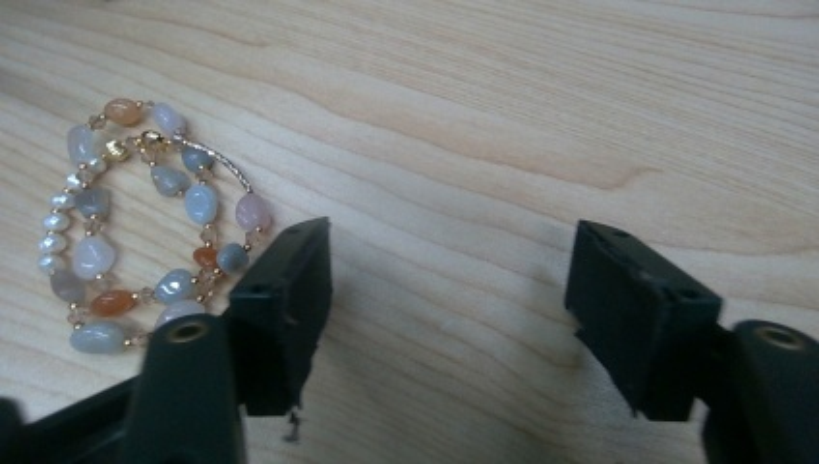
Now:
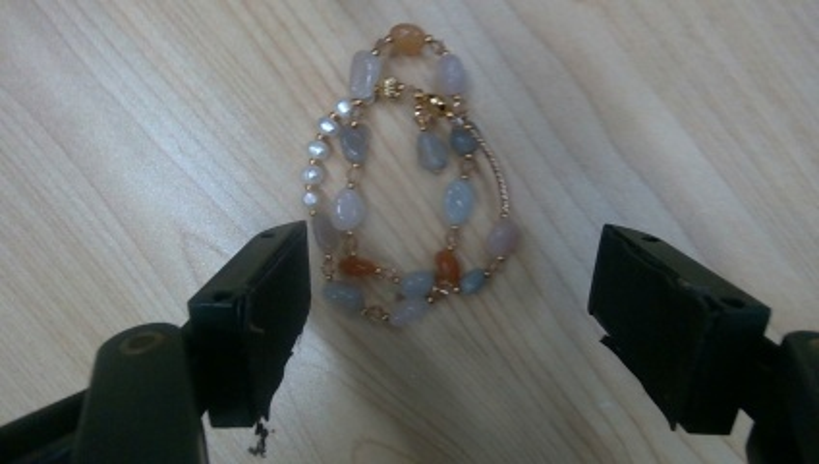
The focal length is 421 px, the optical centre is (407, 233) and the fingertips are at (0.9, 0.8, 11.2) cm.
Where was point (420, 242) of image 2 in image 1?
[182, 257]
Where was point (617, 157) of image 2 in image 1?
[341, 119]
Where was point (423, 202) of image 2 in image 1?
[178, 224]
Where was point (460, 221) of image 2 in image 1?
[211, 219]
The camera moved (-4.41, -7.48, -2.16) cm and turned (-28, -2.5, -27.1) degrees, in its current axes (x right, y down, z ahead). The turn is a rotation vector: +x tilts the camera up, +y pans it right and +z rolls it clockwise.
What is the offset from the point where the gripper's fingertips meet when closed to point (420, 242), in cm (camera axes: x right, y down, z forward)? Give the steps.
Same point in image 1: (182, 257)
Lens distortion: small
Without the rotation = (182, 257) rotated by (28, 2.5, 27.1) degrees = (238, -74)
Shift in y = -74 - 242 = -316 px
Pixels from centre = -74 - 233 = -307 px
Depth = (focal length * move down - pixels from centre * move ahead) / shift = (421 * (-7.48) - (-307) * (-2.16)) / (-316) = (-3149.08 - 663.12) / (-316) = -3812.2 / (-316) = 12.1 cm
Right of the camera = (x - centre x) * depth / focal length = (420 - 407) * 12.1 / 421 = 0.4 cm
Down from the camera = (y - centre y) * depth / focal length = (242 - 233) * 12.1 / 421 = 0.3 cm
From the fingertips = (right, down, depth) - fingertips = (0.4, 0.3, 12.1) - (0.9, 0.8, 11.2) = (-0.5, -0.5, 0.9) cm
Between the fingers? maybe
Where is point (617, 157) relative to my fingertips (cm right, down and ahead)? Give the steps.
Same point in image 1: (341, 119)
Lens distortion: small
Without the rotation = (341, 119) rotated by (28, 2.5, 27.1) degrees = (479, -174)
Shift in y = -174 - 157 = -331 px
Pixels from centre = -174 - 233 = -407 px
Depth = (focal length * move down - pixels from centre * move ahead) / shift = (421 * (-7.48) - (-407) * (-2.16)) / (-331) = (-3149.08 - 879.12) / (-331) = -4028.2 / (-331) = 12.2 cm
Right of the camera = (x - centre x) * depth / focal length = (617 - 407) * 12.2 / 421 = 6.1 cm
Down from the camera = (y - centre y) * depth / focal length = (157 - 233) * 12.2 / 421 = -2.2 cm
From the fingertips = (right, down, depth) - fingertips = (6.1, -2.2, 12.2) - (0.9, 0.8, 11.2) = (5.2, -3.0, 1.0) cm
Between the fingers? no
